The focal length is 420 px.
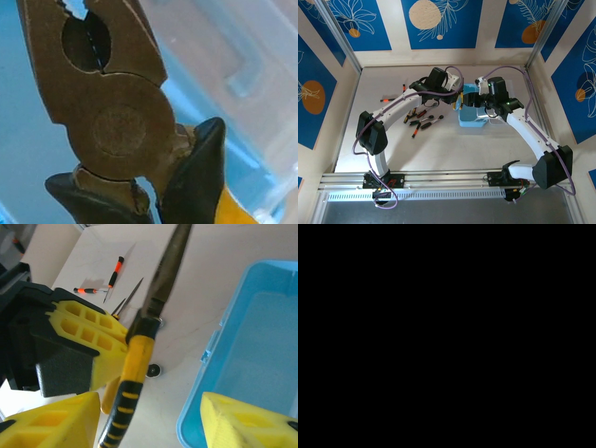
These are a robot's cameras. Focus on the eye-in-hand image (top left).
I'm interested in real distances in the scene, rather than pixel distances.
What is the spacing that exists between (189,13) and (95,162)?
0.343m

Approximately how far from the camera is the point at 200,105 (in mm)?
286

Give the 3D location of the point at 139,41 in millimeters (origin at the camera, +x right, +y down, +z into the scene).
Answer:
(-2, -12, 75)

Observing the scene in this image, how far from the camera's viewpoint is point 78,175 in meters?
0.076

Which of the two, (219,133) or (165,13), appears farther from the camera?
(165,13)

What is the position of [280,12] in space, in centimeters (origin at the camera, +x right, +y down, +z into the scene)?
(13.4, -10.1, 45.5)

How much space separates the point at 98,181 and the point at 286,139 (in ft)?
1.131

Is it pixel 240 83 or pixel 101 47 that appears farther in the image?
pixel 240 83

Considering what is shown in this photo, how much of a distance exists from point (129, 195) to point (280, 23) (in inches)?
16.09

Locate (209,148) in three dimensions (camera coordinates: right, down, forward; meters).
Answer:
(0.011, 0.007, 0.075)

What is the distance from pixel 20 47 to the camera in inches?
12.47

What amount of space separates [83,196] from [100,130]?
0.50 inches

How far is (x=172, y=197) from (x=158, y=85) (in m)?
0.020

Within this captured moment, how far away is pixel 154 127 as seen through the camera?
0.075m

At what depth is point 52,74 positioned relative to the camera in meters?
0.073

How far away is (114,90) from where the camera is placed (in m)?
0.074

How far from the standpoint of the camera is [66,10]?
0.249 feet

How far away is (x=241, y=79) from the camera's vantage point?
0.397m

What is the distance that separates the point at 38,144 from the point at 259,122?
203 mm

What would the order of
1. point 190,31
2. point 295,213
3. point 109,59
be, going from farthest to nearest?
1. point 190,31
2. point 295,213
3. point 109,59

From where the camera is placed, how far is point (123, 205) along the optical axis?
7.6 cm

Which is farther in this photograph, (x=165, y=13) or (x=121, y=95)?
(x=165, y=13)

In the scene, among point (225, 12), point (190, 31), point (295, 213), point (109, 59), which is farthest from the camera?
point (225, 12)
